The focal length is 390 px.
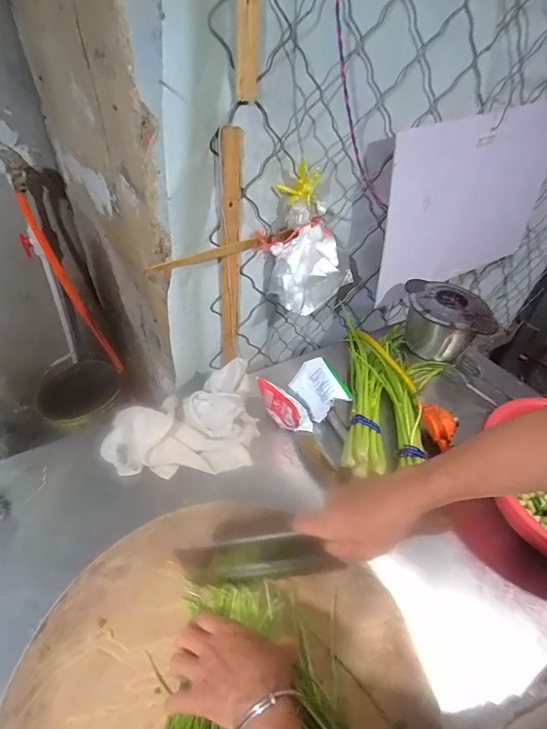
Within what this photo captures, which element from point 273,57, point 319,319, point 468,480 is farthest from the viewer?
point 319,319

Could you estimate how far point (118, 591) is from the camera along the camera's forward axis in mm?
504

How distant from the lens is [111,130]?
2.362ft

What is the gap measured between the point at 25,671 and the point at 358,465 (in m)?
0.51

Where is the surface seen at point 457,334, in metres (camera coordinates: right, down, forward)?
(0.420, -0.068, 0.897)

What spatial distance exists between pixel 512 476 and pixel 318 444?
16.92 inches

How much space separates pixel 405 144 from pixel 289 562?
0.83m

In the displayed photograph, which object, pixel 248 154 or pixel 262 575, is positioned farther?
pixel 248 154

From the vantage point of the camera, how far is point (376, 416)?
0.80 meters

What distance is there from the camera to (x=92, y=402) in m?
1.48

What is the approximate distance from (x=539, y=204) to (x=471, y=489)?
1205 millimetres

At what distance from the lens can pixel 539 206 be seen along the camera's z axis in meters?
1.21

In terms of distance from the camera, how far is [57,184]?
1223 millimetres

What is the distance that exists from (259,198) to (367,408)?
0.49m

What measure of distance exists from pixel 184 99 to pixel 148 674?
746 millimetres

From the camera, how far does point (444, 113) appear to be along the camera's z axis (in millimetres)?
838

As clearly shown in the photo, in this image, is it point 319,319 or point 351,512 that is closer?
point 351,512

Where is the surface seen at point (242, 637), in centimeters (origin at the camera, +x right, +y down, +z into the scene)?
(-3.2, 27.8, 40.0)

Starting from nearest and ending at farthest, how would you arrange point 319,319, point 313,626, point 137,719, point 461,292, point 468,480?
point 468,480, point 137,719, point 313,626, point 461,292, point 319,319

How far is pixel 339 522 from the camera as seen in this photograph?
1.330 feet

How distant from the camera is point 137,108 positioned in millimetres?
622

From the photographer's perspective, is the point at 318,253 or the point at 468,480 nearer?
the point at 468,480

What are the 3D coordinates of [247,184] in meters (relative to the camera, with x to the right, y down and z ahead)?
(-0.053, -0.359, 0.785)
